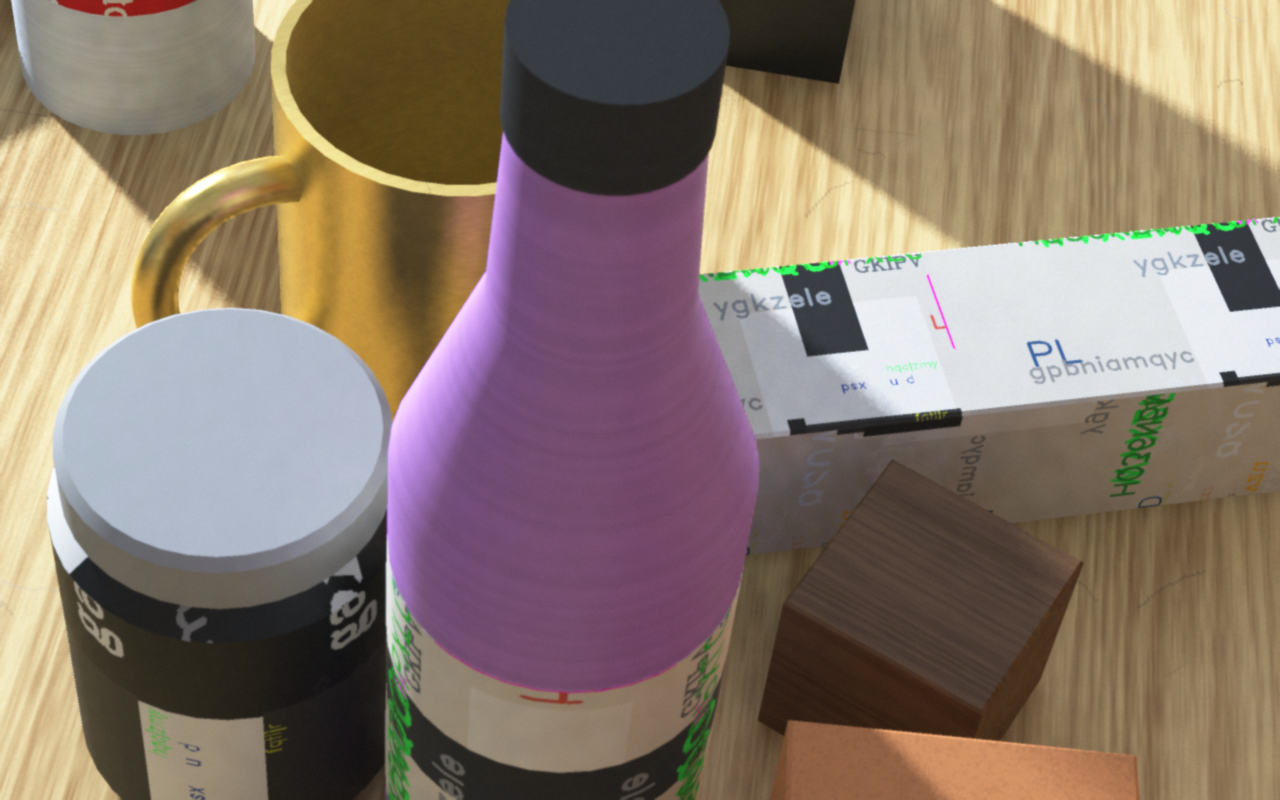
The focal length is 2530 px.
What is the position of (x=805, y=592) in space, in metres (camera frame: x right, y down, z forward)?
(0.033, 0.039, 0.508)

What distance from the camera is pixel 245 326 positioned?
47.3 cm

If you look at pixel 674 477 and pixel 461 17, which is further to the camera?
pixel 461 17

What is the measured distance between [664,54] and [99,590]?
0.177 meters

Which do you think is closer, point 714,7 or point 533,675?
point 714,7

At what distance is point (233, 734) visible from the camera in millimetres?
476

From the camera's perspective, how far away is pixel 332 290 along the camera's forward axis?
53.9 cm

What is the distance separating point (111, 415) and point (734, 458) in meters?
0.127

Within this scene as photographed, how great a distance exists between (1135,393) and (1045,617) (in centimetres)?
6.7

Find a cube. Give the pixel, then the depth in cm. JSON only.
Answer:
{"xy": [919, 618], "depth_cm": 50.6}

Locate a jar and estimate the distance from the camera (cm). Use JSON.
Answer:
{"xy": [226, 559], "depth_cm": 44.0}

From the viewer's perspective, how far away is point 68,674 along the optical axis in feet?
1.755

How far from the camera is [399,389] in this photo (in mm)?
553

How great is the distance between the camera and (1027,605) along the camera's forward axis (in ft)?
1.675

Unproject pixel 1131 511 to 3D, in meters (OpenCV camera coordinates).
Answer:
(0.114, 0.026, 0.586)

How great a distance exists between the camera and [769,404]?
540mm

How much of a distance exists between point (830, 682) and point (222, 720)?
0.125 meters

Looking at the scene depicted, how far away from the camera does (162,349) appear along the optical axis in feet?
1.536

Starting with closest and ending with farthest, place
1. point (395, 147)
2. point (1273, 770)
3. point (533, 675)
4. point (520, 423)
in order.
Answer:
point (520, 423) → point (533, 675) → point (1273, 770) → point (395, 147)
